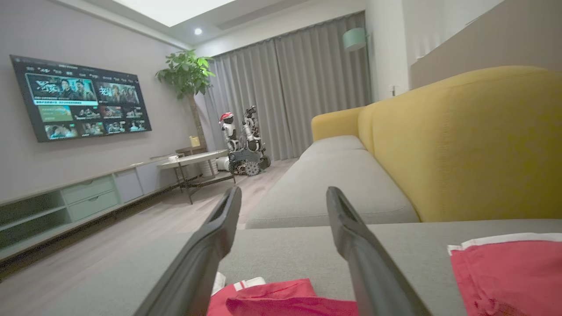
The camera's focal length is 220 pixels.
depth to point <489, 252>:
11.4 inches.
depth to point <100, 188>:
75.4 inches.
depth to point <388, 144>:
40.2 inches.
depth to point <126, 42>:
103.9 inches.
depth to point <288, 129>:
153.0 inches.
